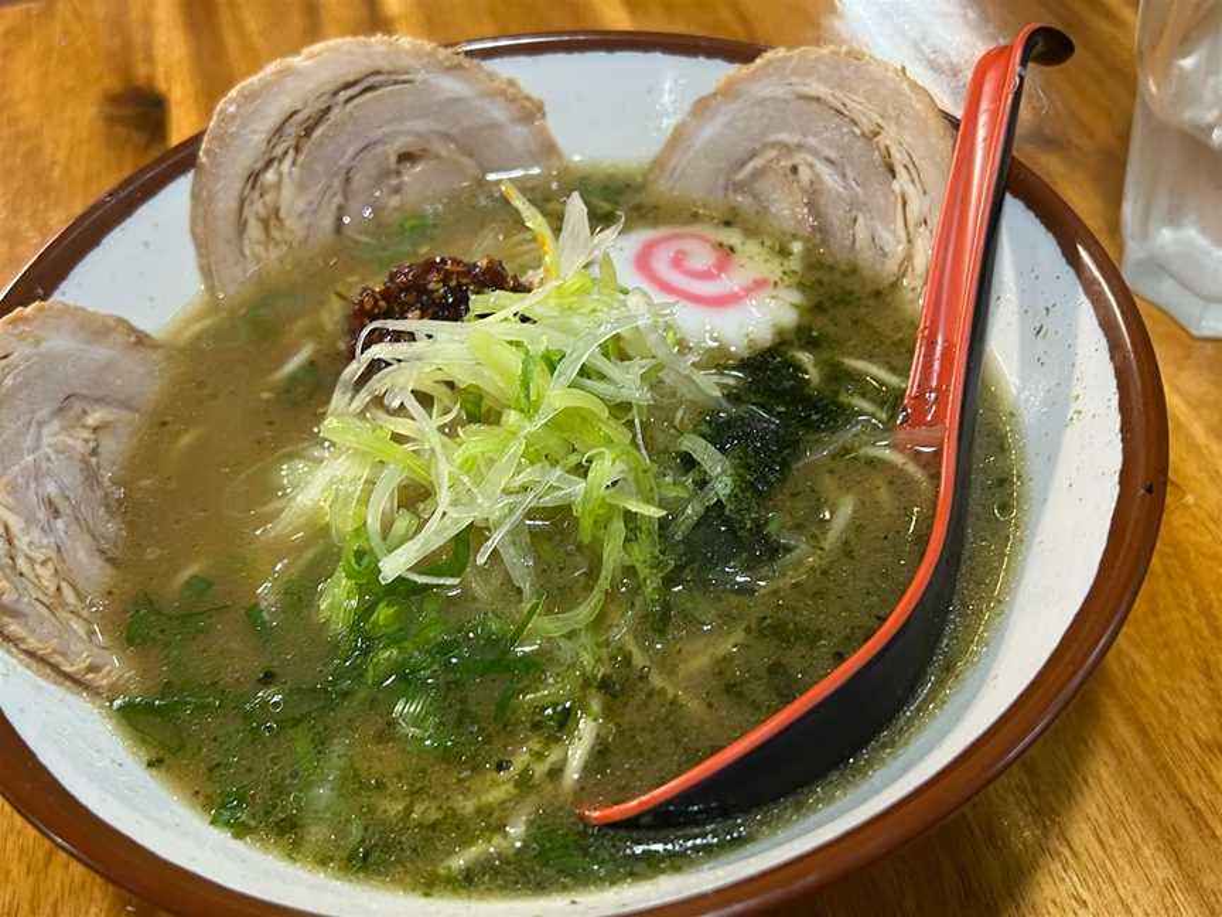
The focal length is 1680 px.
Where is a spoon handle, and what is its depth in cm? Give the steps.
Location: (970, 229)
Endpoints: (925, 442), (1027, 26)
Span in pixels = sqrt((1027 - 925)^2 + (442 - 26)^2) = 428 px
Actual span ≈ 8.0 cm
Distance = focal length * actual span / span in pixels = 1680 * 8.0 / 428 = 31.4 cm
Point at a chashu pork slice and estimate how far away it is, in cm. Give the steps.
Location: (352, 146)
Endpoints: (191, 200), (533, 98)
Span in pixels = sqrt((533 - 191)^2 + (200 - 98)^2) = 357 px
Actual span ≈ 7.8 cm
Distance = focal length * actual span / span in pixels = 1680 * 7.8 / 357 = 36.7 cm
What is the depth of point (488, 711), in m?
0.278
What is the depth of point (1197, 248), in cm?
34.6
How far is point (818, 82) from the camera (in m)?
0.345
